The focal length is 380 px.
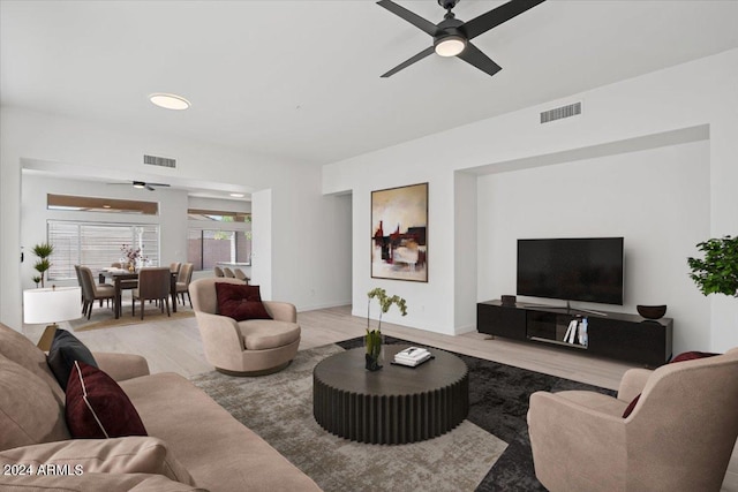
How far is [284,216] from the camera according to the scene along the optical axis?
716 centimetres

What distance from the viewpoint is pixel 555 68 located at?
143 inches

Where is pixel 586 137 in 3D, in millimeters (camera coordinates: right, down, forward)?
(2382, -1188, 4141)

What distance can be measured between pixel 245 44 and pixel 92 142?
335 centimetres

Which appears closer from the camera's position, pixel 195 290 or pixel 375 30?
pixel 375 30

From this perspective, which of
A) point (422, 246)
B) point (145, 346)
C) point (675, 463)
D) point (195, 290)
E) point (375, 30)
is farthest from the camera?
point (422, 246)

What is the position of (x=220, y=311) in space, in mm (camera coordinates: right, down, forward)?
(-1609, 714, 4102)

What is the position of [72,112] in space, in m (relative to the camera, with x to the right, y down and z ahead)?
(-3.75, -1.69, 4.77)

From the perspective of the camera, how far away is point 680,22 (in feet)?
9.54

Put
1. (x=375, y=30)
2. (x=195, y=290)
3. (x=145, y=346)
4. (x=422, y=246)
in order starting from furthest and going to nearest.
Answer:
1. (x=422, y=246)
2. (x=145, y=346)
3. (x=195, y=290)
4. (x=375, y=30)

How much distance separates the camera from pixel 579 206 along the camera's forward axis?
15.6 feet

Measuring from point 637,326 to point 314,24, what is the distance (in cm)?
415

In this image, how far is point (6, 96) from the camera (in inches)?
168

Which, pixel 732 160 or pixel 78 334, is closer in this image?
pixel 732 160

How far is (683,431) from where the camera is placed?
5.02ft

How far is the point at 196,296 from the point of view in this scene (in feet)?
12.9

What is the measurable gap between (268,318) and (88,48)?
9.90ft

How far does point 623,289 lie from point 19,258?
7201 mm

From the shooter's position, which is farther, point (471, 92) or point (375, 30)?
point (471, 92)

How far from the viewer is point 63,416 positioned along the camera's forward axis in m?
1.22

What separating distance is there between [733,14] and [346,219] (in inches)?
250

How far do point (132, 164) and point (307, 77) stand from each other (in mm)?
3278

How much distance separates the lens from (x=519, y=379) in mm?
3576
